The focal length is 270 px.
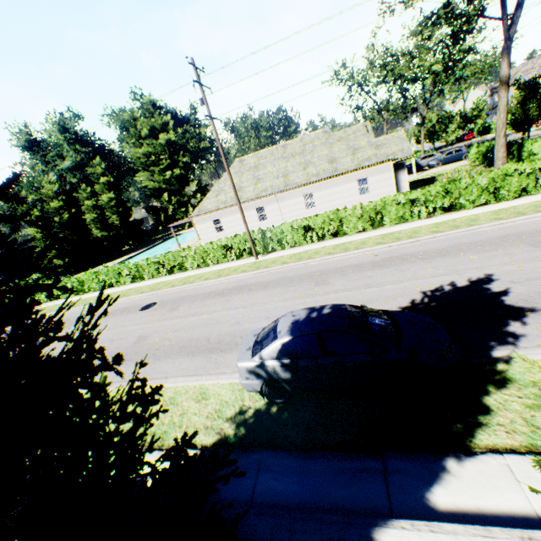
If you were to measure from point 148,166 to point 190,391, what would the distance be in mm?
55407

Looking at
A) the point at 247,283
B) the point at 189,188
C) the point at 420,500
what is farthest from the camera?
the point at 189,188

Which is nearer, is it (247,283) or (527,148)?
(247,283)

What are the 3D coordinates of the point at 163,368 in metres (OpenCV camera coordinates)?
(-3.72, 3.43, 9.41)

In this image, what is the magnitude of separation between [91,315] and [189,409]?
5453mm

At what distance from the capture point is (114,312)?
17125mm

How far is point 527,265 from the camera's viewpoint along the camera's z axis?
8.80 meters

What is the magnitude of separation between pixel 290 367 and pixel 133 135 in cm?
5935

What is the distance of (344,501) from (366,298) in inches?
259

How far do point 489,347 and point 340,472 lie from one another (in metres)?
4.55

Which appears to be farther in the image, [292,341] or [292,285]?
[292,285]

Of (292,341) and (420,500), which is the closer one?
(420,500)

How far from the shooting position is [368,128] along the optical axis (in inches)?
1372

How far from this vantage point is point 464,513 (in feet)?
12.1

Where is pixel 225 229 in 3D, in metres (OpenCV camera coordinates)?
(-4.87, -4.42, 29.14)

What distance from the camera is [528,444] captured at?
4.20m

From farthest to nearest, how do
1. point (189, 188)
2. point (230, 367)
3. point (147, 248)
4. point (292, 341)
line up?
point (189, 188), point (147, 248), point (230, 367), point (292, 341)

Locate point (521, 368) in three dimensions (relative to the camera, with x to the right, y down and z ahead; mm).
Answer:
(5024, 1957, 5422)

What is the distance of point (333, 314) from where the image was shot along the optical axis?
6.36 m

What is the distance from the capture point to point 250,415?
20.6 feet

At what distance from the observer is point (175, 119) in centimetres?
7506

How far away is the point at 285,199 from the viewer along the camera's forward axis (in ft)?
87.1

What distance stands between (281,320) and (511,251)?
9315 millimetres
